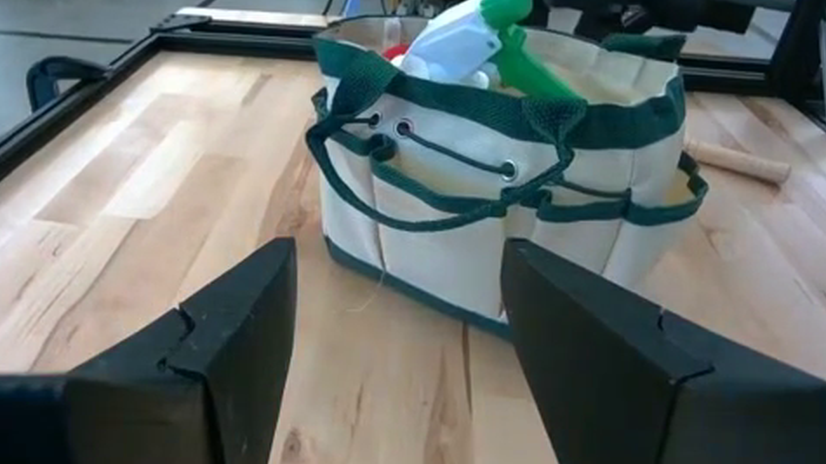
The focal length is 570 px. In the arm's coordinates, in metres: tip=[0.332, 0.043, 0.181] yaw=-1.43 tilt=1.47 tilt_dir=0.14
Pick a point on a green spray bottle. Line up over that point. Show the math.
Green spray bottle: pixel (487, 37)
Spot straight below the gripper: below the image
Error right in the image ≈ 0.048 m
Error up in the image ≈ 0.156 m
Image right, in the arm's axes = (cos(yaw), sin(yaw)) = (cos(-1.43), sin(-1.43)) = (0.140, -0.990)
Image up, in the arm's axes = (-sin(yaw), cos(yaw)) = (0.990, 0.140)
Move = error right × image right + error up × image up = 0.048 × (0.140, -0.990) + 0.156 × (0.990, 0.140) = (0.161, -0.026) m
New position = tip + move = (0.332, 0.043) + (0.161, -0.026) = (0.493, 0.017) m
Distance to move = √(0.161² + (-0.026)²) = 0.163 m
Lined up before the move (within 0.02 m)? 0.163 ≥ 0.02, so no
